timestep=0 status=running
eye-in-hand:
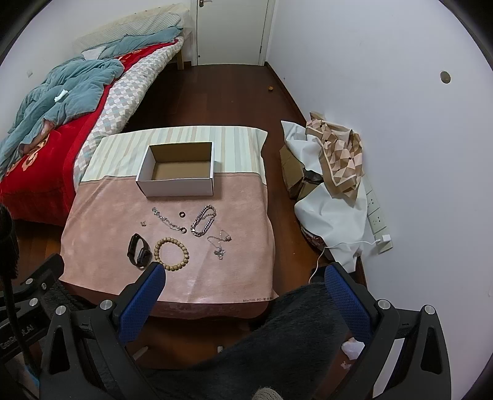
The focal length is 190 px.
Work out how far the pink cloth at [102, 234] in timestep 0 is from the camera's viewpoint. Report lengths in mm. 367
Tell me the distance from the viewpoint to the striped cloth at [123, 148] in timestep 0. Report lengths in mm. 500
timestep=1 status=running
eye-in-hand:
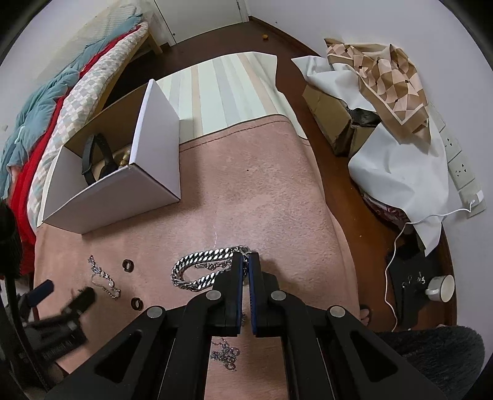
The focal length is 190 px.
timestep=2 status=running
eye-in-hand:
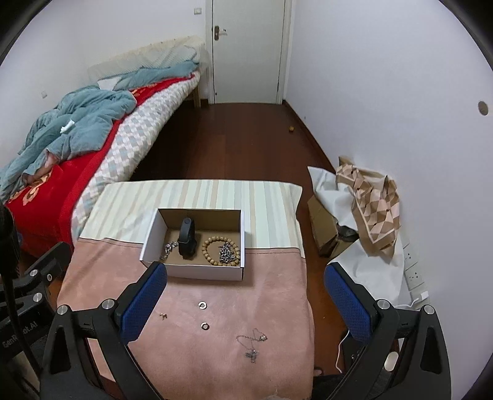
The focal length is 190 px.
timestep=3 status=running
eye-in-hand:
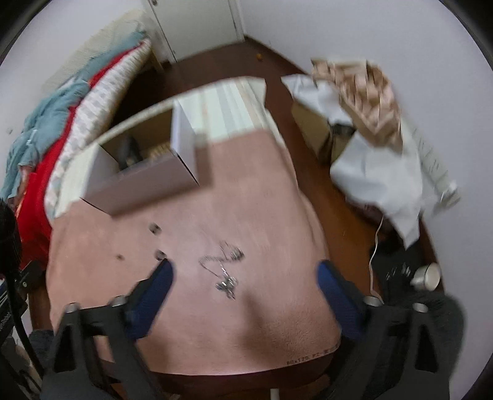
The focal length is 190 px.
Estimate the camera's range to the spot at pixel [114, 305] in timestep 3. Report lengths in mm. 60
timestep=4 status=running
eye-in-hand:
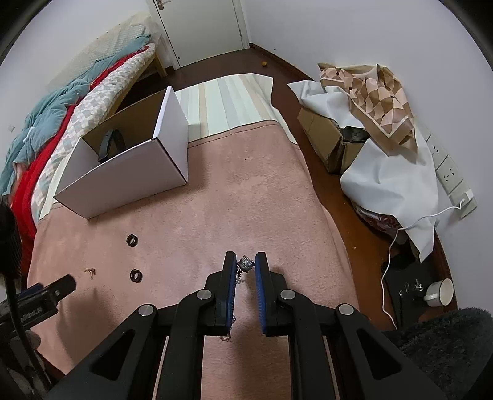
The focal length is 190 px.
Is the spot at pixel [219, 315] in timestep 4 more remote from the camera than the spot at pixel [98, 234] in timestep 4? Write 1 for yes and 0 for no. 0
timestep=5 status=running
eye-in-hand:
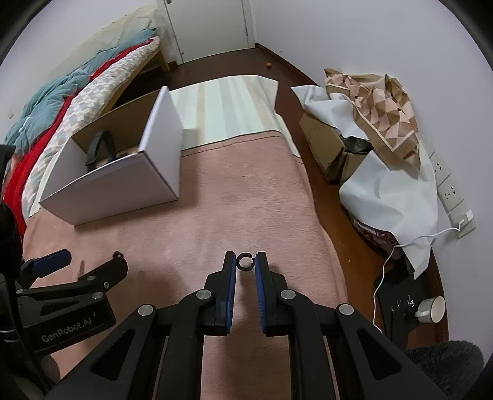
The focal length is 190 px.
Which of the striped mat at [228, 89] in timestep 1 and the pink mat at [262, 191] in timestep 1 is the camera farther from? striped mat
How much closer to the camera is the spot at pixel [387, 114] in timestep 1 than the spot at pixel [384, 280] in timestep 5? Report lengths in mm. 88
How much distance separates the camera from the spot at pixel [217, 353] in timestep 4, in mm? 114
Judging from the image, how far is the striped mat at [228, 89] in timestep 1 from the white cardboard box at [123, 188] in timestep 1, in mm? 177
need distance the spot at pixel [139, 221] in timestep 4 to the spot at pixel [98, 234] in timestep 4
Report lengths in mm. 74
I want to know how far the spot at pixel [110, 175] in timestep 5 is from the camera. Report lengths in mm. 124
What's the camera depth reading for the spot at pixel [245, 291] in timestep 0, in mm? 352
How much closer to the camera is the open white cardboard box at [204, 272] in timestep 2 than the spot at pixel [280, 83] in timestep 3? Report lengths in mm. 716
